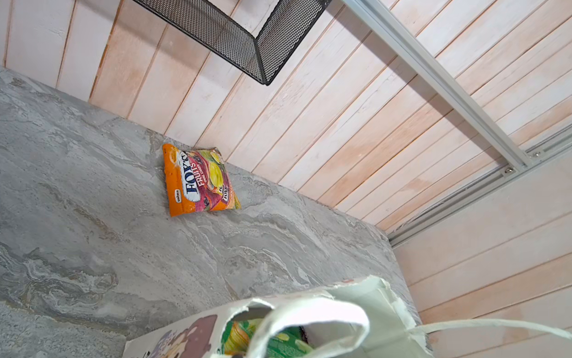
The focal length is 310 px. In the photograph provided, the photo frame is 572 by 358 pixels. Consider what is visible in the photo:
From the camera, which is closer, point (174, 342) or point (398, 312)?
point (174, 342)

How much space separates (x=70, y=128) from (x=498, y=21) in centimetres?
72.5

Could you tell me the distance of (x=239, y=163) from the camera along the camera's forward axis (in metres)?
0.678

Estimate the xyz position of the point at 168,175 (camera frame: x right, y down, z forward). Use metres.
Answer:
(-0.204, -0.004, 0.505)

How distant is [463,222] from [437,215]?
0.063 meters

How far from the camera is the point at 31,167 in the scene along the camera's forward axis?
1.228ft

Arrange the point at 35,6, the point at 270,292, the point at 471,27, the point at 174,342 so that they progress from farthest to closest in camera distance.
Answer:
the point at 471,27
the point at 270,292
the point at 35,6
the point at 174,342

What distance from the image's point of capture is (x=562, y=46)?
0.642 meters

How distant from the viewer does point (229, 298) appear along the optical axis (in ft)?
1.555

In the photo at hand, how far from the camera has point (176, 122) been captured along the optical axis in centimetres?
56.9

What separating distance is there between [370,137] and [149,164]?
47.2cm

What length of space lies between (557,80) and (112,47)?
84.2 cm

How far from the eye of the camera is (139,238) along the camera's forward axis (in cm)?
42.5

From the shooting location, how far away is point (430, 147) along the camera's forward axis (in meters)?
0.782

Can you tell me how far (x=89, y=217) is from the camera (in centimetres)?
39.0

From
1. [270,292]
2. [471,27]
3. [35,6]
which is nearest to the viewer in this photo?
[35,6]

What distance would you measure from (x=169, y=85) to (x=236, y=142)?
175 mm

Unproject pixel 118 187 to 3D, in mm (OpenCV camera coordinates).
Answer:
(-261, 13, 447)

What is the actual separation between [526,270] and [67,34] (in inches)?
40.54

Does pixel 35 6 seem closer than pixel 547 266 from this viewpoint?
Yes

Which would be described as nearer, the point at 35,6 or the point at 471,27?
the point at 35,6

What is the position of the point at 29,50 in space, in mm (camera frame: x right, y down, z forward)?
(-384, -179, 422)

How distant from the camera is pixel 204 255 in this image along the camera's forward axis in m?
0.488
